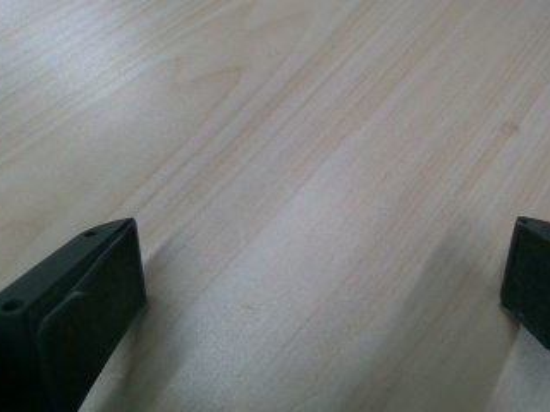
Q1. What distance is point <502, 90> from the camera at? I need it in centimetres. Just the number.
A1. 12.9

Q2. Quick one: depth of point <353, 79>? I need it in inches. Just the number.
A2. 5.2

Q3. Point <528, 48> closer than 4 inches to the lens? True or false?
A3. false

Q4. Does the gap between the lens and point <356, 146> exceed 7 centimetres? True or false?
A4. true

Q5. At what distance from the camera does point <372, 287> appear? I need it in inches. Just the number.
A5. 3.9

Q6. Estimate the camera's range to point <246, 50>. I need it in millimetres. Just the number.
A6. 139

